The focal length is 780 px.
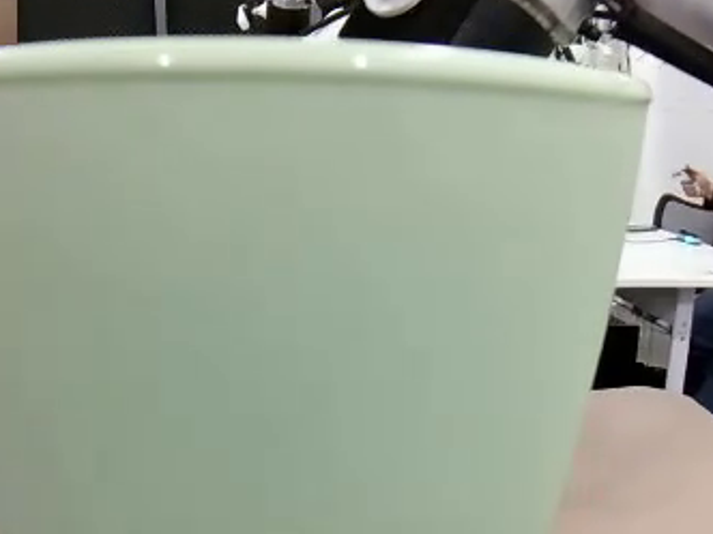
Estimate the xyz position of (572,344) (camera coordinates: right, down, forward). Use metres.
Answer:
(0.021, 0.007, 0.074)

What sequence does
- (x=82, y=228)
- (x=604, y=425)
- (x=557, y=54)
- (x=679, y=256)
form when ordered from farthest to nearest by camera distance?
1. (x=679, y=256)
2. (x=604, y=425)
3. (x=557, y=54)
4. (x=82, y=228)

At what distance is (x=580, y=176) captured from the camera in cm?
6.8

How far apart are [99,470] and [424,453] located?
0.101 feet

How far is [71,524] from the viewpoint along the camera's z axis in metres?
0.070

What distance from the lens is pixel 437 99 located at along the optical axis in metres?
0.061

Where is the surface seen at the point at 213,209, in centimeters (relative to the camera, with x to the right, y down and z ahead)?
(-1.1, -0.5, 6.1)

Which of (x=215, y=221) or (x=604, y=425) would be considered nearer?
(x=215, y=221)

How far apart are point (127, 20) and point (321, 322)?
4.615m

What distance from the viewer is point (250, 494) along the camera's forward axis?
2.75 inches

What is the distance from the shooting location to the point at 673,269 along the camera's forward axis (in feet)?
5.604

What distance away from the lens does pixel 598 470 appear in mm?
505

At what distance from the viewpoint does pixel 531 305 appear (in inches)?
2.76

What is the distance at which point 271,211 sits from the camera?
61 millimetres

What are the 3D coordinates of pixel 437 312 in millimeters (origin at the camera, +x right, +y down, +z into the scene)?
(7, 4, 67)

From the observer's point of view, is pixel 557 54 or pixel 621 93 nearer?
pixel 621 93

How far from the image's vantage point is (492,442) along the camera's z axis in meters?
0.074

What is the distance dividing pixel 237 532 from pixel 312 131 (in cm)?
3.9

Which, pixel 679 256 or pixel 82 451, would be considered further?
pixel 679 256

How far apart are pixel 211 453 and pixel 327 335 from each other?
0.015 m

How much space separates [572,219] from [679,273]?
175.7 centimetres

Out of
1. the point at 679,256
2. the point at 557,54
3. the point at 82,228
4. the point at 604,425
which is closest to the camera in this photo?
the point at 82,228
